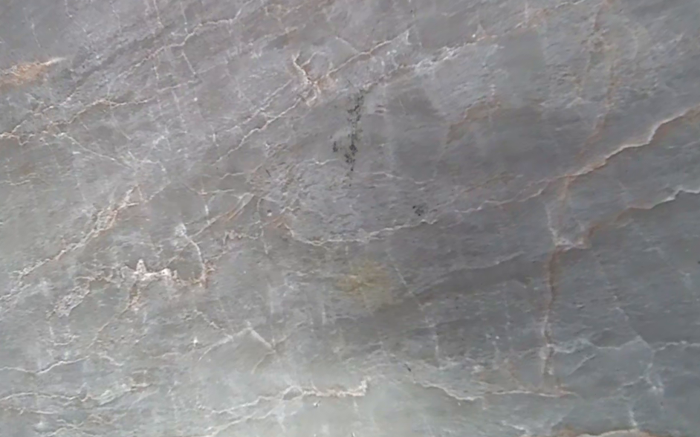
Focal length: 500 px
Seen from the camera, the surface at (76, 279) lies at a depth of 0.227 metres.
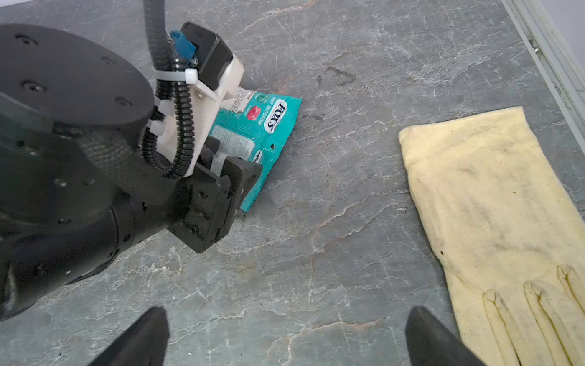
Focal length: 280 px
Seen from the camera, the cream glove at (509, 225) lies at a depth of 0.264 metres.
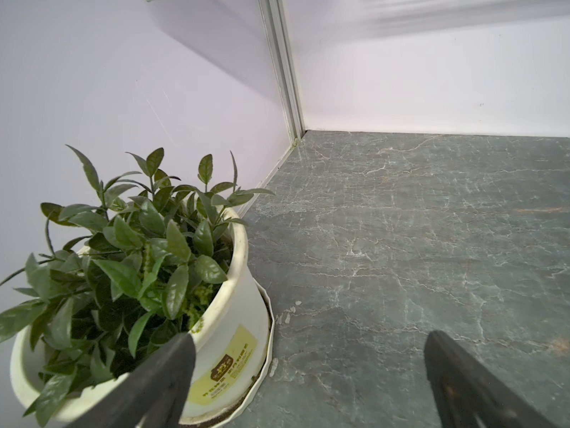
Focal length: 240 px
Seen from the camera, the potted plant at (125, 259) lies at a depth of 0.153 metres.
